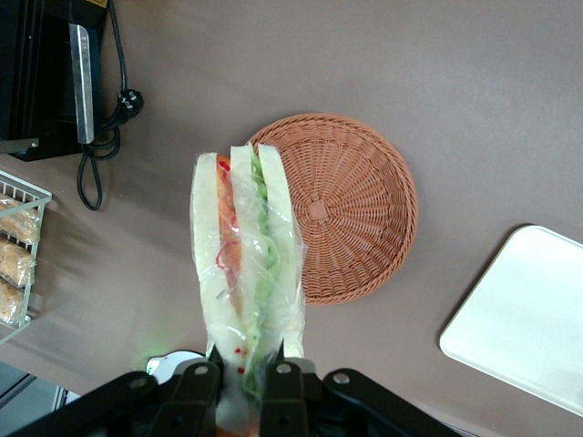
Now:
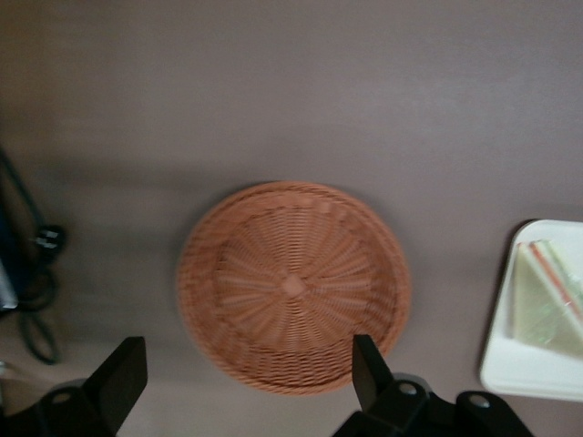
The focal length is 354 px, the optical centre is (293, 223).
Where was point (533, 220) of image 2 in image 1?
[531, 224]
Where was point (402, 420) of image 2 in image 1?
on the gripper
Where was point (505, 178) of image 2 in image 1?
[525, 181]
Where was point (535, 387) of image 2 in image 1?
[479, 361]
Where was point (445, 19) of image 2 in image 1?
[532, 25]
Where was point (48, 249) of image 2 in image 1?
[125, 109]
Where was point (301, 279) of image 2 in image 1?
[326, 206]
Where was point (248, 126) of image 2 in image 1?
[330, 61]
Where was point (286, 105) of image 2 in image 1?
[369, 54]
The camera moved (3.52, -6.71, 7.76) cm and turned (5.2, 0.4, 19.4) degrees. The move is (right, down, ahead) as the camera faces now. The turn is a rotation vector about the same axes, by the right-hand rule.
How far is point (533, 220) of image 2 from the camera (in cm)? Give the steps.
Match in image 1: (531, 224)
Lens distortion: small
Without the rotation = (531, 224) rotated by (-5.2, -0.4, -19.4) degrees = (518, 177)
Disparity in y = 177 - 220 = -43 px
Pixels from centre = 177 - 223 = -46 px
Depth = (focal length × move down - pixels from centre × move ahead) / disparity = (354 × (-6.71) - (-46) × 7.76) / (-43) = (-2375.34 - (-356.96)) / (-43) = -2018.38 / (-43) = 46.9 cm
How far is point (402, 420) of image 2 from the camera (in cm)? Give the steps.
Match in image 1: it moves with the camera, so can't triangulate
Depth by eye ≈ 9.0 cm
